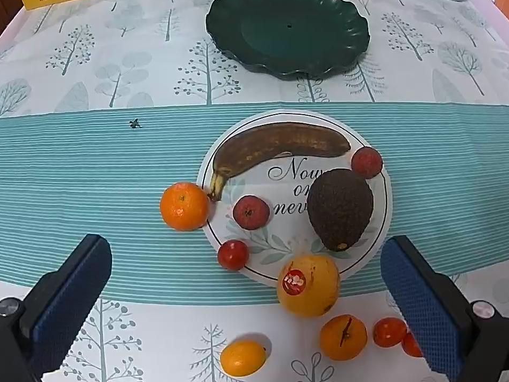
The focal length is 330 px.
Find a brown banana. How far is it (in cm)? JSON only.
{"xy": [242, 151], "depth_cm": 32.2}
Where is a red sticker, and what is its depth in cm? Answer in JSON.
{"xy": [292, 281], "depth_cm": 23.3}
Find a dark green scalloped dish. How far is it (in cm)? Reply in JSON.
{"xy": [284, 29], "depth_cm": 46.8}
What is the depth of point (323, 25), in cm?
47.5
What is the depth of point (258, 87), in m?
0.409
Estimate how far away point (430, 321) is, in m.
0.071
